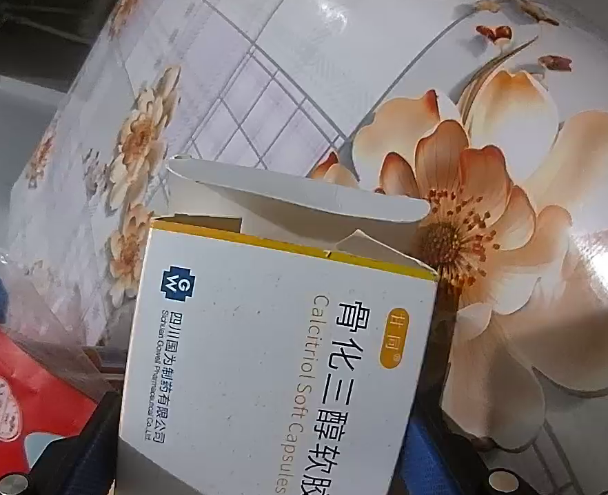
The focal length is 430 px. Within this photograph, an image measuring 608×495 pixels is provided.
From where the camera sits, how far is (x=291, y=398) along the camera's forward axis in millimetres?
92

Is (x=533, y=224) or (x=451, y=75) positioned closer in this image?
(x=533, y=224)

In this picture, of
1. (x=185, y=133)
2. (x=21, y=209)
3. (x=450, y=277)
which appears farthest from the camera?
(x=21, y=209)

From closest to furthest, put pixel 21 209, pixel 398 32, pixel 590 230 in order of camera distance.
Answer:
pixel 590 230, pixel 398 32, pixel 21 209

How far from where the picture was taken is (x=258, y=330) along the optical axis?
0.09 metres

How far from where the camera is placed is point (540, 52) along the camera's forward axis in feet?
0.35

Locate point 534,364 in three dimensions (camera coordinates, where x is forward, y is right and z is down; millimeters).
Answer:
(93, 59, 27)

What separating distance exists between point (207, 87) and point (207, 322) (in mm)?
180

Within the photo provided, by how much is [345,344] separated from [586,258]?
6.5 cm

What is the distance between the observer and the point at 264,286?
0.306 ft

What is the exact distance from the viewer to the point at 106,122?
350 mm

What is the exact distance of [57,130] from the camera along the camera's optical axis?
0.52 meters

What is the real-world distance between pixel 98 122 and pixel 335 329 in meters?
0.38

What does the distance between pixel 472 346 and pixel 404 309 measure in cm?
2.7

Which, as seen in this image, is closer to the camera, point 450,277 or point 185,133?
point 450,277

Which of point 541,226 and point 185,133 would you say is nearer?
point 541,226

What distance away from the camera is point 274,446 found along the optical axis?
0.09m

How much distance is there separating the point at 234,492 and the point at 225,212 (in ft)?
0.22

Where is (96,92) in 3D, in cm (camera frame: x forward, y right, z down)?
(40.7, -22.3, -17.8)

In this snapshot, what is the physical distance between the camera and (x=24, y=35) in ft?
3.29

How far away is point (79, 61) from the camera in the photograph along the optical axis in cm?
111.3

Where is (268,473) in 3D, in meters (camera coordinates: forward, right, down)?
(0.089, -0.008, 0.053)

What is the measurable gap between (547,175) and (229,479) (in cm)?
11.2
